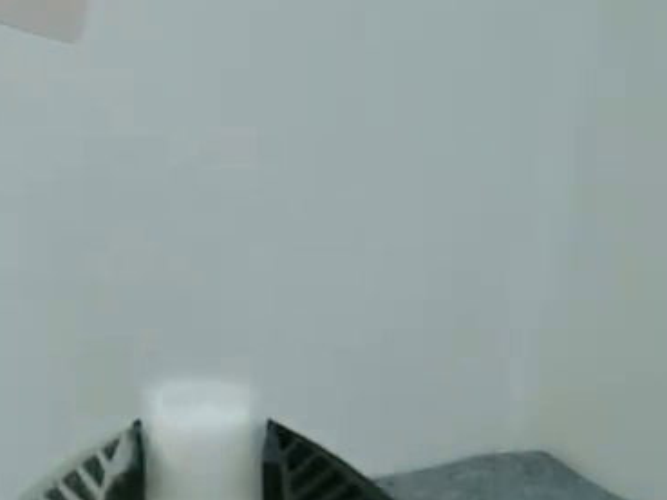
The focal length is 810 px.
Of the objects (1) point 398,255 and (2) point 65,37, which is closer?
(2) point 65,37

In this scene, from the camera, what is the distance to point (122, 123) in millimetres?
544

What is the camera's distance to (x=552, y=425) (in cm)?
80.8

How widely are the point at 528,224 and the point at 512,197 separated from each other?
0.118 feet

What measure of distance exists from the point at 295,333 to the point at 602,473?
13.22 inches

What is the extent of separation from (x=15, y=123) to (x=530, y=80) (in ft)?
1.408

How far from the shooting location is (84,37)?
0.518 m

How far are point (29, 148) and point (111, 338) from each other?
149mm

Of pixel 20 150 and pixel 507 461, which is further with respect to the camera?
pixel 507 461

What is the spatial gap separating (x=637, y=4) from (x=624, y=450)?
1.267ft

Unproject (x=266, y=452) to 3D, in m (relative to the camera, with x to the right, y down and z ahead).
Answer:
(-0.010, 0.030, 0.120)

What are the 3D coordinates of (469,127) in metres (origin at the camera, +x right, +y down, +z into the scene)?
(0.111, -0.101, 0.702)

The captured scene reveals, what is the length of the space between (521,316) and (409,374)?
13.0 centimetres

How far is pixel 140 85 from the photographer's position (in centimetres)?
54.5

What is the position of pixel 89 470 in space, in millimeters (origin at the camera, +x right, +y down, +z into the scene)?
(-35, 32, 113)

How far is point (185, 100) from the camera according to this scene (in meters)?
0.564

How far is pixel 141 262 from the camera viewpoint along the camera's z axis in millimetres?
575

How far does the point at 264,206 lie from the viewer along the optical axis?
0.616m

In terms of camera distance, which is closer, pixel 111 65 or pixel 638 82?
pixel 111 65

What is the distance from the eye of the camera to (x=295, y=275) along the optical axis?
644 millimetres

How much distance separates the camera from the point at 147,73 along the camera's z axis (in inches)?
21.48
